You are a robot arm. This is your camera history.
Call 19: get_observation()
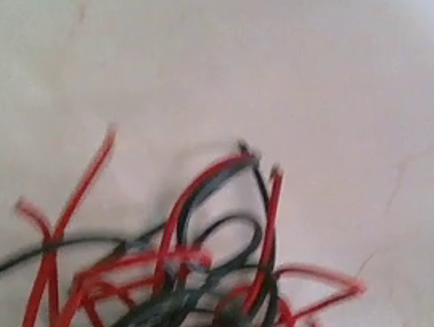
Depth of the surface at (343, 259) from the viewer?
0.268 m, roughly.
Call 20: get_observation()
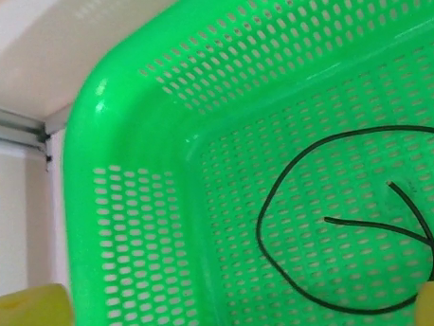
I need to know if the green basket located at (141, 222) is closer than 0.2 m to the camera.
No.
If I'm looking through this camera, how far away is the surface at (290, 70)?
About 0.261 m from the camera.
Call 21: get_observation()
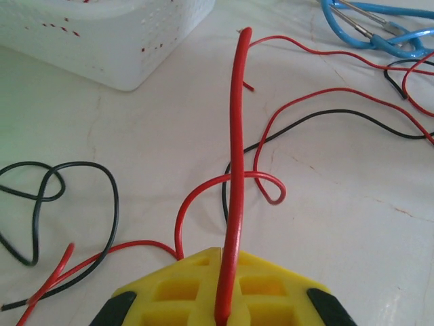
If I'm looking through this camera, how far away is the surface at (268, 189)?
Depth: 0.215 m.
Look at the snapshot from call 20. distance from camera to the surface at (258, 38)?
I'd say 0.236 m.
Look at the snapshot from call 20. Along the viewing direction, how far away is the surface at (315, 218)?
Approximately 0.247 m.
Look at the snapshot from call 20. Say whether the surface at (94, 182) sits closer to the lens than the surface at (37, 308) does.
No.
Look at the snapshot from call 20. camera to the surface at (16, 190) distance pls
Close to 0.465 m.
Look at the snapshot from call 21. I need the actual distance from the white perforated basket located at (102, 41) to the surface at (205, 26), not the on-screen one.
Approximately 0.180 m.
